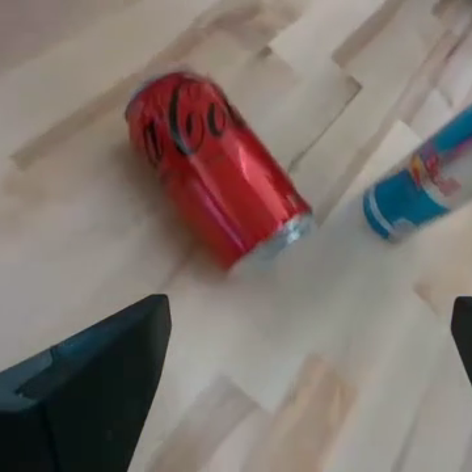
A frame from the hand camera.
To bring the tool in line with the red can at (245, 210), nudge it left.
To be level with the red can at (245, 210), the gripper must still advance 13 centimeters.
